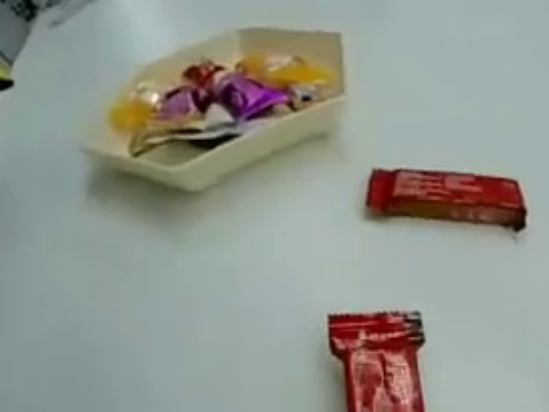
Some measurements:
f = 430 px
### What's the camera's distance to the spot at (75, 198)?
31.2 cm, roughly.

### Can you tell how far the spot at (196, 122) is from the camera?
29.3 cm or so.

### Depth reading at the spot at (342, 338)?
That's 15.2 cm.

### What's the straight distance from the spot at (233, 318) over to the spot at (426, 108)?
Somewhere around 20.6 cm.

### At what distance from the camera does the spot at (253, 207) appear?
Close to 25.3 cm.

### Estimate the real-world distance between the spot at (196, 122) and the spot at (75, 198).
I get 11.4 cm.

